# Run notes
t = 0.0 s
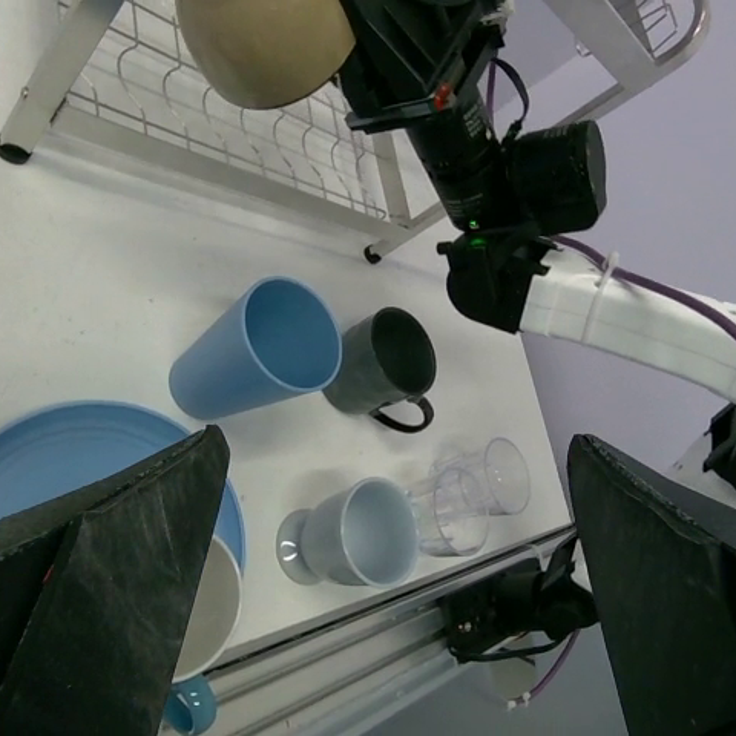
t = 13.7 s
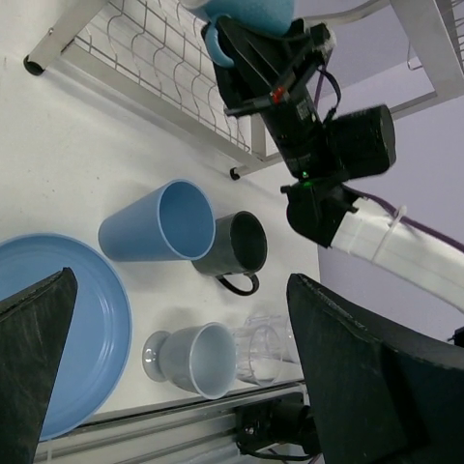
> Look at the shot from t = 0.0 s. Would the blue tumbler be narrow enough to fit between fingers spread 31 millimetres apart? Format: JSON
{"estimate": false}
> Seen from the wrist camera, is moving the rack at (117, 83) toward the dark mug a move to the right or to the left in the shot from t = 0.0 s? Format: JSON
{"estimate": "right"}
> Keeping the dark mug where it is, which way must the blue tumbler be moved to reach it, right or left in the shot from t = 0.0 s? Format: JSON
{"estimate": "right"}
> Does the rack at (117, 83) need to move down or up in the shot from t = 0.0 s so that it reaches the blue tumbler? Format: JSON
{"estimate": "down"}
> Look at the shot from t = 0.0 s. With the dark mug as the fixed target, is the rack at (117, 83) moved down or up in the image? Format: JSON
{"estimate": "down"}
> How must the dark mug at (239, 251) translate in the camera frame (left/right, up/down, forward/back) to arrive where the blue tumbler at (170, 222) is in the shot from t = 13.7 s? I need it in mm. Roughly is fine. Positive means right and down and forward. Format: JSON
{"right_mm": -95, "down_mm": -40, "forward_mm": -92}
